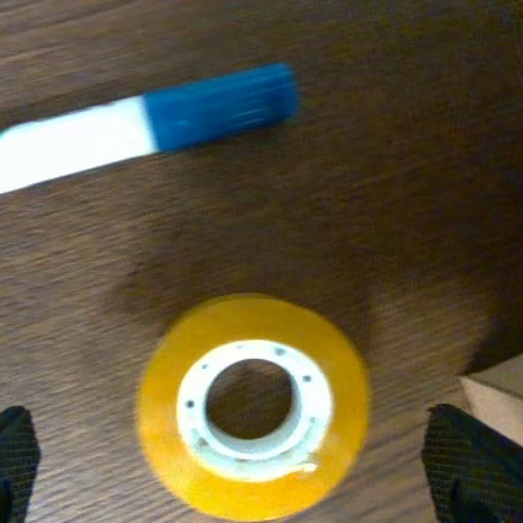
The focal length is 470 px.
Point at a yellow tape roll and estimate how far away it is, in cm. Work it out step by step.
Pixel: (250, 480)
Endpoints: (151, 359), (353, 460)
Apparent size = sqrt((353 - 151)**2 + (460 - 359)**2) = 226 px
Actual size ~ 5.5 cm
Distance = focal length * actual size / apparent size = 470 * 5.5 / 226 = 11.4 cm
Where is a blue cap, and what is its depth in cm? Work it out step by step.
Pixel: (201, 111)
Endpoints: (151, 124), (295, 88)
Apparent size = sqrt((295 - 151)**2 + (124 - 88)**2) = 148 px
Actual size ~ 3.9 cm
Distance = focal length * actual size / apparent size = 470 * 3.9 / 148 = 12.4 cm
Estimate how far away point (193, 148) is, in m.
0.13
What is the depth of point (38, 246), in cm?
13.1
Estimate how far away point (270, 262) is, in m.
0.14
